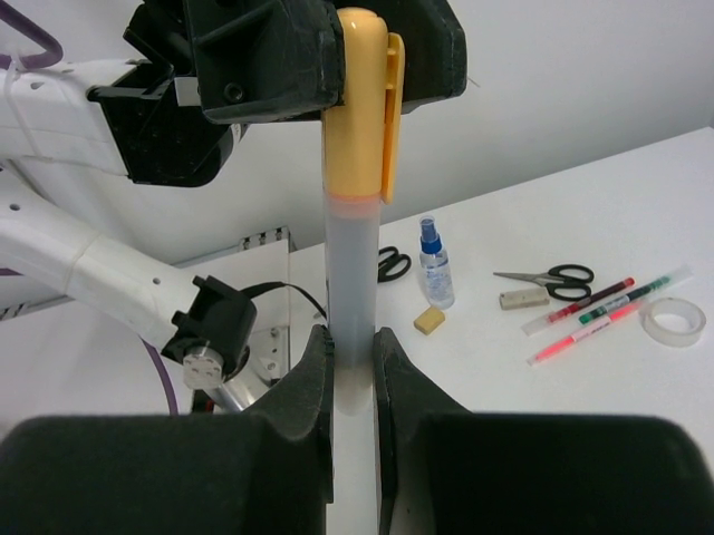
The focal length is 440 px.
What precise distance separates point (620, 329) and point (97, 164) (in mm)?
495

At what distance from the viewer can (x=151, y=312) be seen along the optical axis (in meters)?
0.380

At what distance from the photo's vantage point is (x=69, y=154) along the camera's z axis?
0.891ft

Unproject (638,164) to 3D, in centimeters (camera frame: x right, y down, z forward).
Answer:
(41.5, -15.9, 65.2)

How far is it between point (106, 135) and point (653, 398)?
0.484 metres

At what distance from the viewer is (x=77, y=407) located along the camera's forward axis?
58.4 centimetres

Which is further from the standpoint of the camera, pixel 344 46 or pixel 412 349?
pixel 412 349

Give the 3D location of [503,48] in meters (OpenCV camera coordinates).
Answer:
(0.209, -0.329, 0.644)

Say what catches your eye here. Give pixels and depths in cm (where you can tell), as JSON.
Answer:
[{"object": "blue-capped spray bottle", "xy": [435, 262], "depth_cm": 49.6}, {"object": "frosted white barrel", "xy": [351, 269], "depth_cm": 11.5}, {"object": "clear tape ring", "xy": [672, 319]}]

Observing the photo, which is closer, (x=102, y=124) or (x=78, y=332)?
(x=102, y=124)

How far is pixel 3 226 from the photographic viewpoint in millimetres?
337

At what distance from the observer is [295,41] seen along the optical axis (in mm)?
94

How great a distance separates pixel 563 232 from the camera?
588mm

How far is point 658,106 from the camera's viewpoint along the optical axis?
73.4 centimetres

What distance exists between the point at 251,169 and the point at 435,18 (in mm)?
658

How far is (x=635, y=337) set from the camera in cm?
45.1

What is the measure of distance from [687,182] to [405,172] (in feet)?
1.338

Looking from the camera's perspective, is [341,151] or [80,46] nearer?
[341,151]
